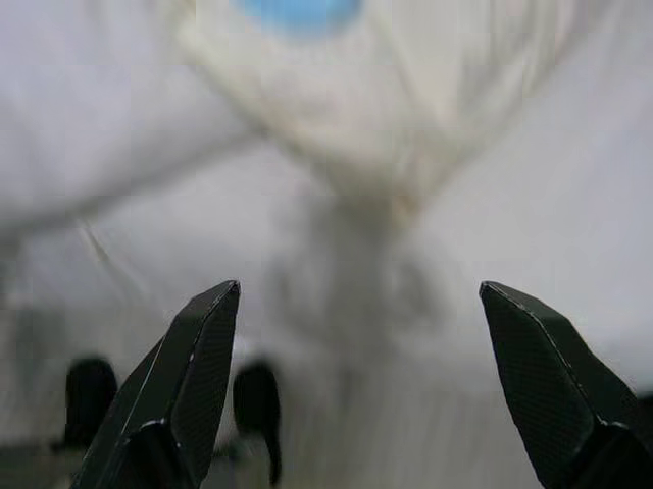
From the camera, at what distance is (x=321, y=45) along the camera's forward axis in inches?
7.58

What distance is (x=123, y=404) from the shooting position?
0.07 metres

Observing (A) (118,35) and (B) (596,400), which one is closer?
(B) (596,400)

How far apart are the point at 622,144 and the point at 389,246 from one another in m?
0.15

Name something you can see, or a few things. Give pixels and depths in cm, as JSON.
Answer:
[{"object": "duvet", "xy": [337, 113], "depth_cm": 20.6}]

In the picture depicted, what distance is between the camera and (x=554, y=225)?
24.2 centimetres

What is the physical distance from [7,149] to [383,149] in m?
0.18

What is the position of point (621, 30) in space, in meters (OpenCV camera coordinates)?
(0.172, -0.122, 0.238)

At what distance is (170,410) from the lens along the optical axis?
6.7 cm

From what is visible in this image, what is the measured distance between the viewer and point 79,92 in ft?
0.62

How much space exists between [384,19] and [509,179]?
11.6 cm

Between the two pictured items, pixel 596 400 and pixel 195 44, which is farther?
pixel 195 44

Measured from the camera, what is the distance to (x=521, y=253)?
0.24 m

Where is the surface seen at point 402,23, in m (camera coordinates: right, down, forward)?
(0.036, -0.102, 0.194)

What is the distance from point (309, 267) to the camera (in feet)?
0.83

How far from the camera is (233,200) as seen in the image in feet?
0.76

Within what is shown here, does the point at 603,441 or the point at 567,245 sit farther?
the point at 567,245

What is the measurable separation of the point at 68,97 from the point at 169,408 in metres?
0.18
